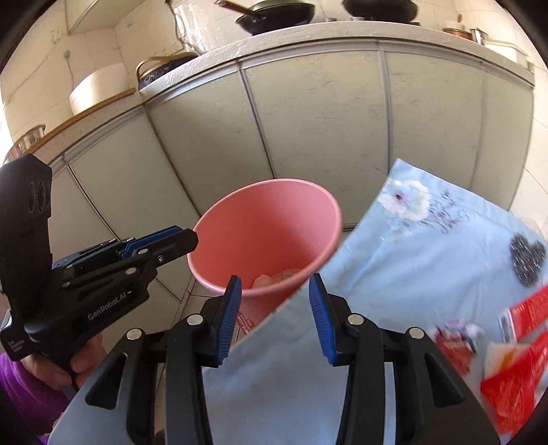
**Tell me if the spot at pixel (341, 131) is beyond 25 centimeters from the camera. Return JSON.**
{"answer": true}

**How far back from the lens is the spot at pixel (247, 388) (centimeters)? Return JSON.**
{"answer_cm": 14.4}

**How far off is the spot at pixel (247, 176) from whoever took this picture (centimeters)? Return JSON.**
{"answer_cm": 72.7}

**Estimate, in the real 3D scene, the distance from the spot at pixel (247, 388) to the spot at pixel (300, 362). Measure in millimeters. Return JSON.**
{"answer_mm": 53}

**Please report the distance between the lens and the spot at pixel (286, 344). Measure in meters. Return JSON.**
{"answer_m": 0.169}

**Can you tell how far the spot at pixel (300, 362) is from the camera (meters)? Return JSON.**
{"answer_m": 0.154}

